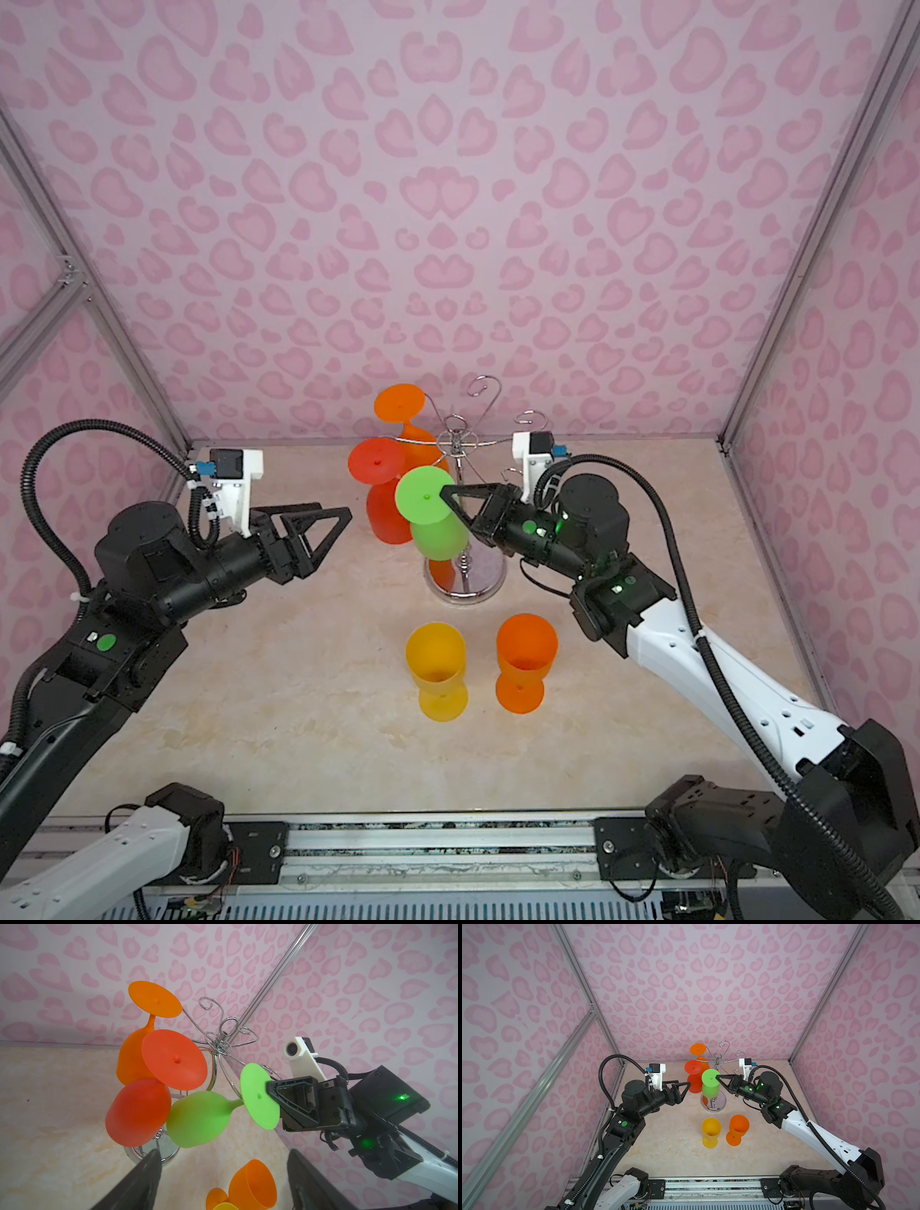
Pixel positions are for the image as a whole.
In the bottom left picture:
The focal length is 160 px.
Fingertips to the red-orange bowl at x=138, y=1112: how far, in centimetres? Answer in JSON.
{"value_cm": 14.9}

